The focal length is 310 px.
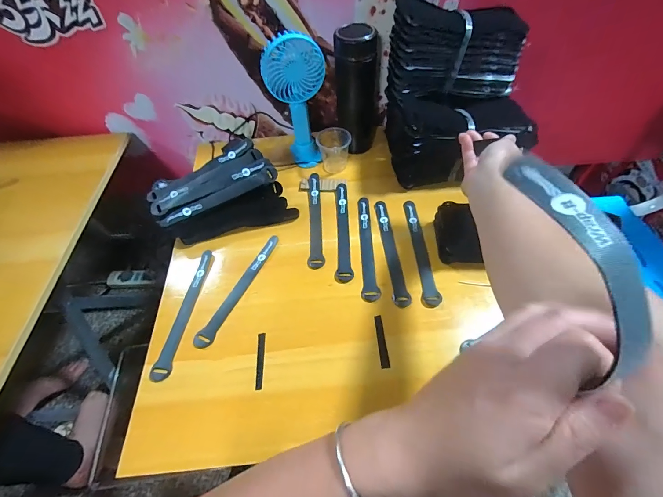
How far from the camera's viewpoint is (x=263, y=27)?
23.28 inches

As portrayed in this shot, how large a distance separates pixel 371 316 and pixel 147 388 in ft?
1.002

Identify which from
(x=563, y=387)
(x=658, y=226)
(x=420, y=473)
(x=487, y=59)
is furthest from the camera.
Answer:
(x=658, y=226)

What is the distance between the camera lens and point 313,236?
1.740 ft

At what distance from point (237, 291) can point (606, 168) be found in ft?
4.492

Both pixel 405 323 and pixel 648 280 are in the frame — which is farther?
pixel 648 280

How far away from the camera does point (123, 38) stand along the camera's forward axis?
1.978ft

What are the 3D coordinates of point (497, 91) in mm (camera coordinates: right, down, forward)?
(307, -289, 578)

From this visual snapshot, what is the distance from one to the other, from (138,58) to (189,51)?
109 millimetres

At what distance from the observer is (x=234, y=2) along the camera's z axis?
55.9 centimetres

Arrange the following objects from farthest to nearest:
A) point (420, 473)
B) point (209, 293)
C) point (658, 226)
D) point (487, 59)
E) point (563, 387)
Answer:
point (658, 226)
point (487, 59)
point (209, 293)
point (420, 473)
point (563, 387)

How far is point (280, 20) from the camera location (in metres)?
0.582

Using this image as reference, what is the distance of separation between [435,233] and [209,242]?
0.380 meters

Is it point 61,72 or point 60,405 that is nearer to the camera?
point 61,72

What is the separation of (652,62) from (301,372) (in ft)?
3.988

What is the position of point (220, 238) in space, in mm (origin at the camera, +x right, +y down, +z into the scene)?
(-191, -18, 540)

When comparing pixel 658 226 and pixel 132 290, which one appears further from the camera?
pixel 132 290

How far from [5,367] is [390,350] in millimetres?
497

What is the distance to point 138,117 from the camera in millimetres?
715

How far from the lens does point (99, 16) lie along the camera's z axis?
0.588 m

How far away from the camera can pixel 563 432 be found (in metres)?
0.135

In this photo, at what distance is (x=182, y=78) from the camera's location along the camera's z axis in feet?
2.141

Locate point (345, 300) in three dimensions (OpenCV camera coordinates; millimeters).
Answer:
(21, 76, 459)
